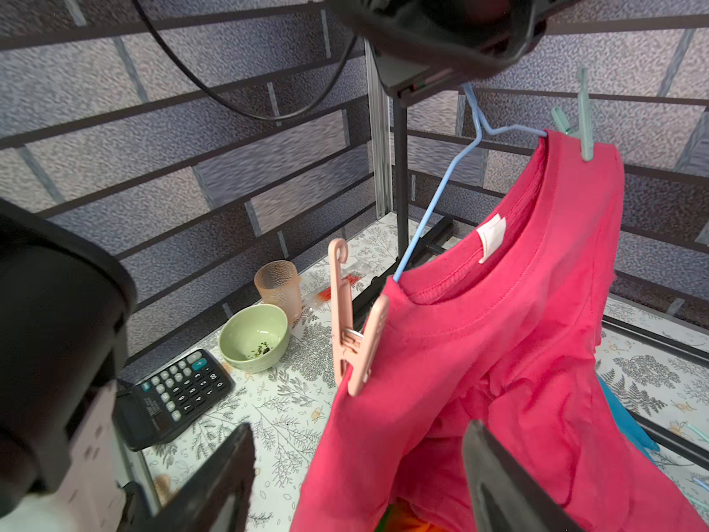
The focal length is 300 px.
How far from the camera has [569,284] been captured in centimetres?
31.6

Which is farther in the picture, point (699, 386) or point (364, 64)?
point (364, 64)

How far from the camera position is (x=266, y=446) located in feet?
1.369

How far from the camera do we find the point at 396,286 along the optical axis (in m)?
0.211

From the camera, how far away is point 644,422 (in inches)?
14.43

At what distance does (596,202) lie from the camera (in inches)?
10.93

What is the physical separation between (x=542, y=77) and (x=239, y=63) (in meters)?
0.513

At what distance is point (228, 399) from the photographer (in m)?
0.477

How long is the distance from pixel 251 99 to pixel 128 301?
48.3cm

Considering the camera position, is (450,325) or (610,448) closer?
(450,325)

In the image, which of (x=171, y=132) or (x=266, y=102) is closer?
(x=171, y=132)

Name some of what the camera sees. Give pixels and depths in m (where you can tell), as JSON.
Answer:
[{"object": "pink t-shirt", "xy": [502, 323], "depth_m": 0.233}, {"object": "pink clothespin", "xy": [368, 343], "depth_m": 0.171}, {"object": "mint clothespin", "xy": [586, 124]}, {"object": "thin blue hanger", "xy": [430, 209]}]

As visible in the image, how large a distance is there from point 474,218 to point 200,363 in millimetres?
652

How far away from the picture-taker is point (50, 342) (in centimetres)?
11.8

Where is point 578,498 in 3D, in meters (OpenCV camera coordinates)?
(0.172, 0.166, 0.225)

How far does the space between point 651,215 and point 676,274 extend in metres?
0.107

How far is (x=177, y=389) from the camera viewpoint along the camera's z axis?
476mm

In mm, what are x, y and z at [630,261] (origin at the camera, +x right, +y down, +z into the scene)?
(500, -8, 537)
